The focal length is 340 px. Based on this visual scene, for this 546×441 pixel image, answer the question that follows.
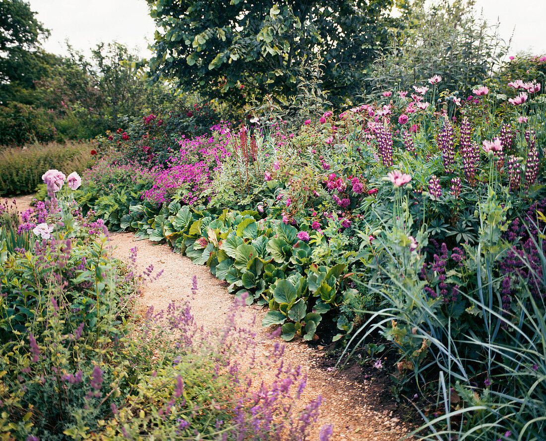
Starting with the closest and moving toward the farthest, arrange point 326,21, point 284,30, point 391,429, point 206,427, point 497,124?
1. point 206,427
2. point 391,429
3. point 497,124
4. point 284,30
5. point 326,21

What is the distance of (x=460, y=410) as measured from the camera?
4.51ft

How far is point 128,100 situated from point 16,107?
7.71 meters

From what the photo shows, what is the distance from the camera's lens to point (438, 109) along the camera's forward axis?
5598 mm

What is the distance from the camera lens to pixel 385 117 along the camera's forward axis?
3.69m

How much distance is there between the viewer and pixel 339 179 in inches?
129

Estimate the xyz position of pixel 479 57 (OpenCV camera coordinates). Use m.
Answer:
(3.36, -2.65, 5.55)

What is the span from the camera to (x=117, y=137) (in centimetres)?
941

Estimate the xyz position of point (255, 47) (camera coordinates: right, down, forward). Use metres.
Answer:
(-0.34, -3.43, 6.77)

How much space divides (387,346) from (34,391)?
213 centimetres

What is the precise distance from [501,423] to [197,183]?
481 cm

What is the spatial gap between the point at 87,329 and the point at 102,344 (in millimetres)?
249

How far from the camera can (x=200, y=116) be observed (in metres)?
8.51

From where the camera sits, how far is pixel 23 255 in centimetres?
243

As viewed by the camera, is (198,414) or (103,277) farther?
(103,277)

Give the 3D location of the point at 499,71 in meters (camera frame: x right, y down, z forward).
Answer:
(3.65, -2.41, 5.50)

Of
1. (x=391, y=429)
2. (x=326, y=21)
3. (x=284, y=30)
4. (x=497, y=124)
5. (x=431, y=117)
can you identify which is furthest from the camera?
(x=326, y=21)

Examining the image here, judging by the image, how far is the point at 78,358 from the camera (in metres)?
1.77

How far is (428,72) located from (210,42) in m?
4.31

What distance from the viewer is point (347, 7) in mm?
8055

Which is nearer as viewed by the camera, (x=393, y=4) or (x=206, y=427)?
(x=206, y=427)

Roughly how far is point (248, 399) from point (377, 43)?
879cm
